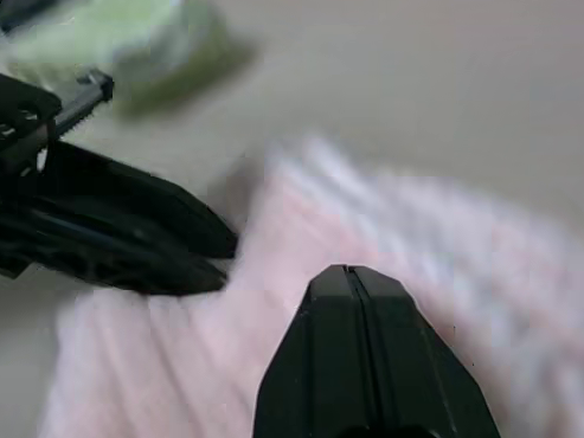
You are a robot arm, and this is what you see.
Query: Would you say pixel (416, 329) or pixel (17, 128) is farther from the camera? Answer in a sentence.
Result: That's pixel (17, 128).
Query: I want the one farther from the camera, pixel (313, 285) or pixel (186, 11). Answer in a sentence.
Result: I'd go with pixel (186, 11).
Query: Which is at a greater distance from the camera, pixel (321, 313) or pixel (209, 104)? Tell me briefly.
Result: Pixel (209, 104), by depth.
